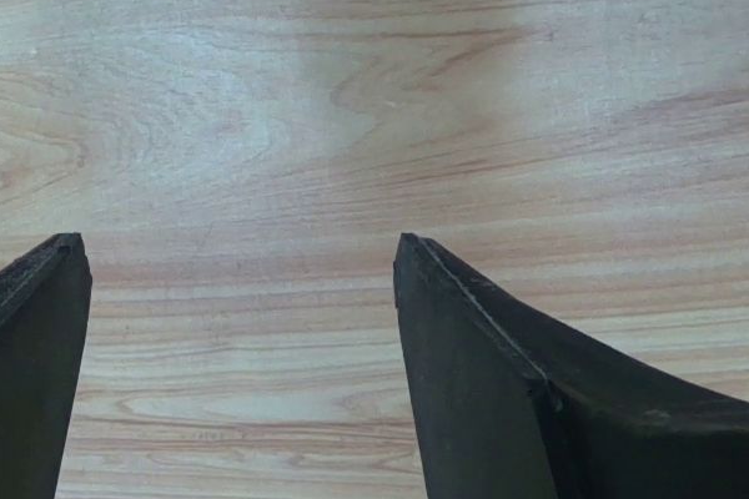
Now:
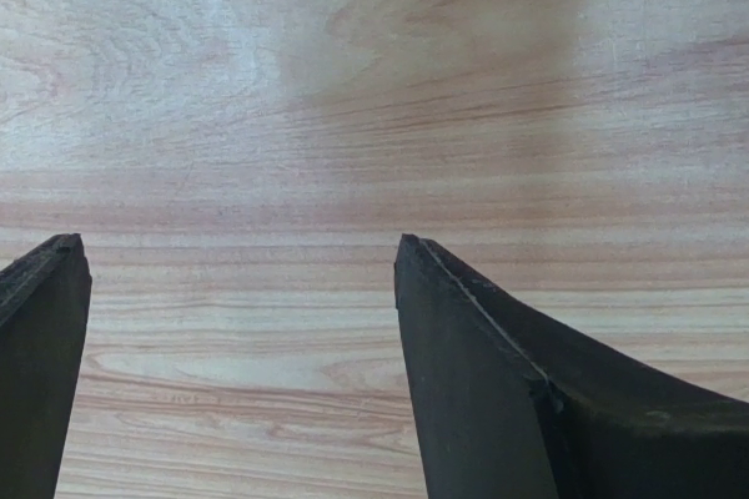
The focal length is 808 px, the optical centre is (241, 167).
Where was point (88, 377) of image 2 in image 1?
[119, 419]
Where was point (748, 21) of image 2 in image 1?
[699, 81]
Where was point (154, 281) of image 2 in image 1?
[179, 330]
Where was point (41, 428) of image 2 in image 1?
on the gripper
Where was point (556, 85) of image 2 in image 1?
[536, 141]
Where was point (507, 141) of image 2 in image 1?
[496, 191]
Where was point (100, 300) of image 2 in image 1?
[130, 348]
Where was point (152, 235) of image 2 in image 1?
[177, 288]
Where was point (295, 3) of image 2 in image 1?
[301, 77]
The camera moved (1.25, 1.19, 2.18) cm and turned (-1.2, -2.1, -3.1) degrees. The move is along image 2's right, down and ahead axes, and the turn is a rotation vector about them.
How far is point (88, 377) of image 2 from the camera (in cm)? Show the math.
Same point in image 1: (119, 419)
Lens distortion: small
Corrected for the turn = (119, 419) rotated by (1.2, 2.1, 3.1) degrees = (137, 393)
Disparity in x = 137 - 88 = 49 px
Pixels from centre = 137 - 241 = -104 px
Depth = (focal length * move right - pixels from centre * move ahead) / disparity = (808 * 1.25 - (-104) * 2.18) / 49 = (1010 - (-226.72)) / 49 = 1236.72 / 49 = 25.2 cm
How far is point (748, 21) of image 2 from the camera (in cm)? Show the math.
Same point in image 1: (699, 81)
Lens distortion: small
Corrected for the turn = (699, 81) rotated by (1.2, 2.1, 3.1) degrees = (745, 88)
Disparity in y = 88 - 21 = 67 px
Pixels from centre = 88 - 167 = -79 px
Depth = (focal length * move down - pixels from centre * move ahead) / disparity = (808 * 1.19 - (-79) * 2.18) / 67 = (961.52 - (-172.22)) / 67 = 1133.74 / 67 = 16.9 cm
